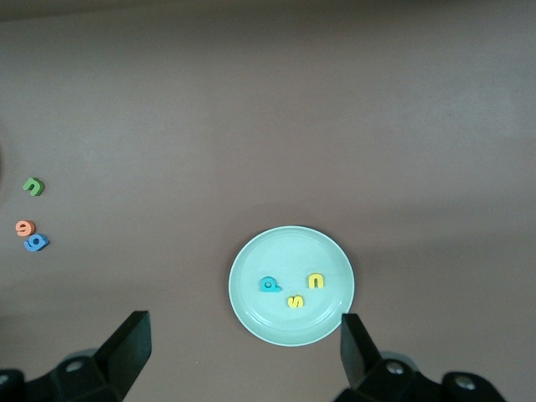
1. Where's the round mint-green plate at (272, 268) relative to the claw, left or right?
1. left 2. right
2.
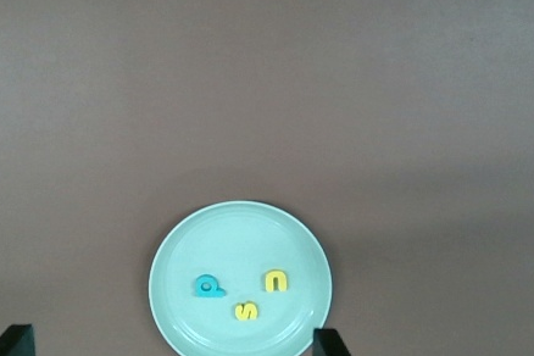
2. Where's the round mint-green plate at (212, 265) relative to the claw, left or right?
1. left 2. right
2.
